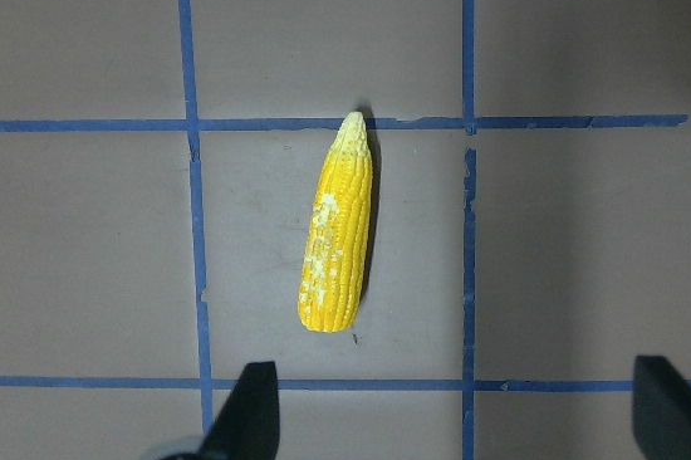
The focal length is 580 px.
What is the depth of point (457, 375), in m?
0.528
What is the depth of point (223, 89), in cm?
49.9
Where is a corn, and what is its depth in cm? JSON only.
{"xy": [331, 287], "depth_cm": 47.3}
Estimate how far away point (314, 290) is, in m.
0.475
